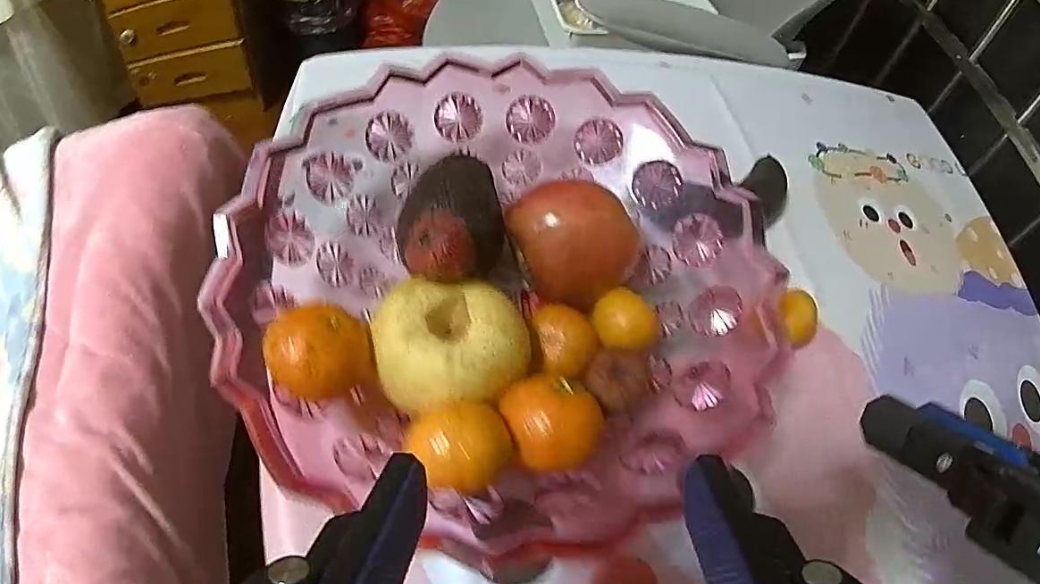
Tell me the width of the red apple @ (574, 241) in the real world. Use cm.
5.8cm

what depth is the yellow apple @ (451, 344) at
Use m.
0.225m

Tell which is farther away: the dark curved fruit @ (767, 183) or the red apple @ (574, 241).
the dark curved fruit

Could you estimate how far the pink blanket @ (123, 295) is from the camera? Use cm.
40.4cm

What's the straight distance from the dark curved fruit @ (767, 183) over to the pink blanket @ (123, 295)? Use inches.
22.0in

